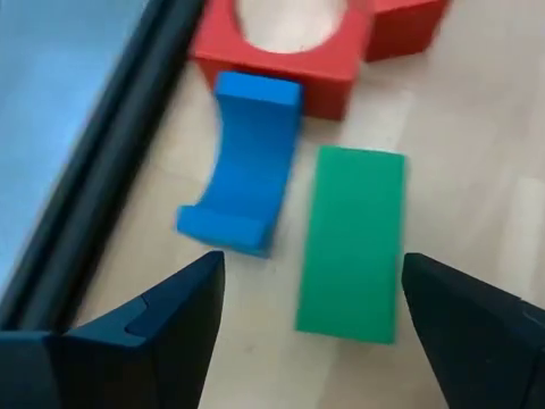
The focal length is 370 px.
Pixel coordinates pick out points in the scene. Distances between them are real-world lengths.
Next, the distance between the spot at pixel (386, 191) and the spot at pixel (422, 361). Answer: 6.3 cm
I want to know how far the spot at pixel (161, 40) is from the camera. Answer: 14.6 cm
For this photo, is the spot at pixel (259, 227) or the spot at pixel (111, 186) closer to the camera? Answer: the spot at pixel (259, 227)
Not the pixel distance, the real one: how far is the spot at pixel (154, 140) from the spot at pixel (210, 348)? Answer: 9.2 cm
